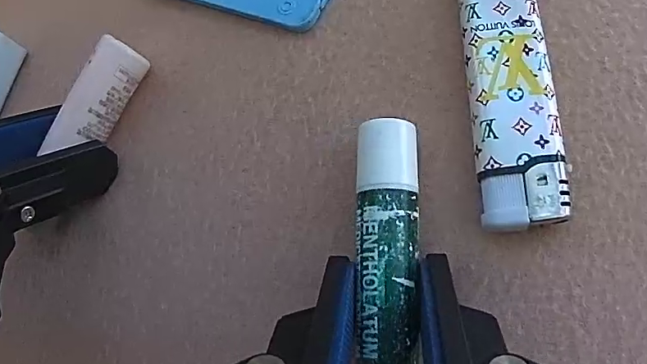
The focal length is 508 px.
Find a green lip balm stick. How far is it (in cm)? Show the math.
Pixel: (388, 212)
Edge pixels: (354, 262), (418, 261)
Size in the image = √((418 - 354)² + (262 - 261)²) = 64 px
Actual size ≈ 1.5 cm
Depth = focal length · actual size / size in the image = 508 · 1.5 / 64 = 11.9 cm
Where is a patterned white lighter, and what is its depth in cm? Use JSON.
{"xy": [514, 81], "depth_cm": 12.9}
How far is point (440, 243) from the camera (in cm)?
12.9
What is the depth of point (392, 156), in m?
0.125
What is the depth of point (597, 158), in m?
0.129
